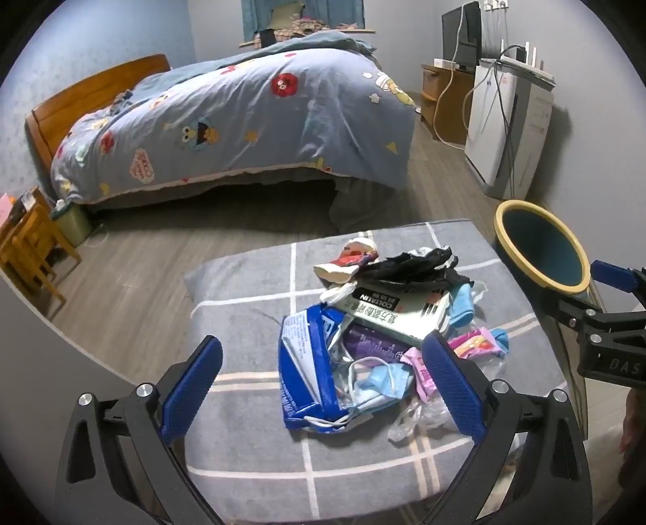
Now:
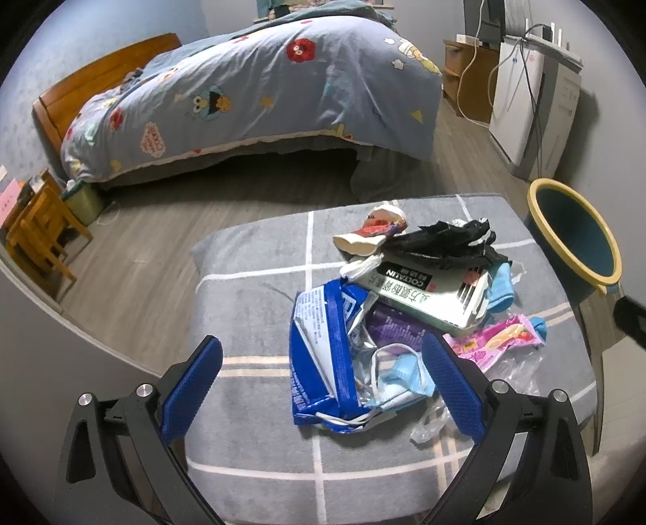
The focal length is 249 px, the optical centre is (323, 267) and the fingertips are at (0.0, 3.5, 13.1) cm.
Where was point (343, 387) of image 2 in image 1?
[326, 394]
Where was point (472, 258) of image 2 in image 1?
[434, 282]
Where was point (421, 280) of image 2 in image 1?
[390, 302]
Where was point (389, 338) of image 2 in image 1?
[364, 353]
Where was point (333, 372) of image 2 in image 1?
[317, 382]
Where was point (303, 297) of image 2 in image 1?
[288, 320]
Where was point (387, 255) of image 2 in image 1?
[360, 282]
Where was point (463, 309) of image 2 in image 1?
[427, 326]
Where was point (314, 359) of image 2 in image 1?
[300, 372]
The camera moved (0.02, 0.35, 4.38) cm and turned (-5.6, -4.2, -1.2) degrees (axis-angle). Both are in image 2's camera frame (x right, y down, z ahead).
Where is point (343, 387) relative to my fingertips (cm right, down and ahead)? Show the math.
Match in image 1: (326, 394)
Lens distortion: too large to triangulate
Depth by eye: about 18.6 cm
Right of the camera: about 1.7 cm
Down from the camera: about 9.9 cm
Offset = (right, down, depth) - fingertips = (1.7, 9.9, 18.6) - (0.0, 3.5, 13.1) = (1.7, 6.4, 5.5) cm
Would closing now pinch that exact spot? no
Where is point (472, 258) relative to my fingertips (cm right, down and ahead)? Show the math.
Match in image 1: (434, 282)
Lens distortion: too large to triangulate
Depth by eye: about 20.9 cm
Right of the camera: about 14.4 cm
Down from the camera: about -0.8 cm
Offset = (right, down, depth) - fingertips = (14.4, -0.8, 20.9) - (0.0, 3.5, 13.1) = (14.4, -4.3, 7.8) cm
Would closing now pinch that exact spot? no
